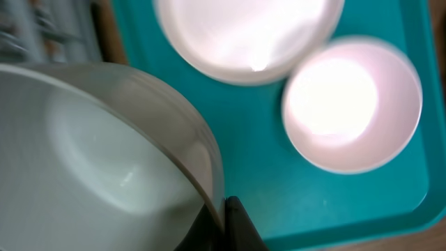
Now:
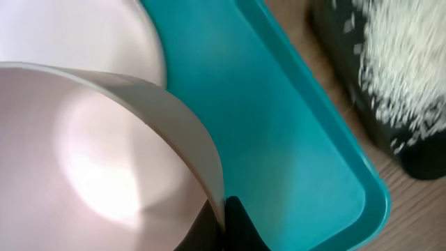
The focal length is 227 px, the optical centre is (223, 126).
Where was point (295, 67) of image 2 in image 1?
[424, 47]
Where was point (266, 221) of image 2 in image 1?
[330, 179]
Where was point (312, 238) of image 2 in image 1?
[362, 213]
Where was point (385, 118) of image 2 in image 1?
out of view
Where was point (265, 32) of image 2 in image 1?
[410, 9]
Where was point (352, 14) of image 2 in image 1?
out of view
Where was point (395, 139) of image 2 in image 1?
out of view
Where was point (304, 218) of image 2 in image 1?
[365, 190]
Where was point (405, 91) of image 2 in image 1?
out of view
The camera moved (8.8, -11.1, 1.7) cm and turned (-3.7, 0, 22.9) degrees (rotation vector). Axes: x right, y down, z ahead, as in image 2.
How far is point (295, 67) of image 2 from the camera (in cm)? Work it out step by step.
Match in image 1: (424, 47)
Lens distortion: small
Without the rotation = (424, 47) rotated by (3.7, 0, -22.9) degrees = (380, -45)
Shift in y = -45 - 67 = -112 px
Pixels from centre = -45 - 126 = -171 px
Depth = (focal length * move down - pixels from centre * move ahead) / shift = (227 * (-11.1) - (-171) * 1.7) / (-112) = (-2519.7 - (-290.7)) / (-112) = -2229 / (-112) = 19.9 cm
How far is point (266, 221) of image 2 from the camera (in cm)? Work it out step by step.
Match in image 1: (330, 179)
Lens distortion: small
Without the rotation = (330, 179) rotated by (3.7, 0, -22.9) degrees = (339, 119)
Shift in y = 119 - 221 = -102 px
Pixels from centre = 119 - 126 = -7 px
Depth = (focal length * move down - pixels from centre * move ahead) / shift = (227 * (-11.1) - (-7) * 1.7) / (-102) = (-2519.7 - (-11.9)) / (-102) = -2507.8 / (-102) = 24.6 cm
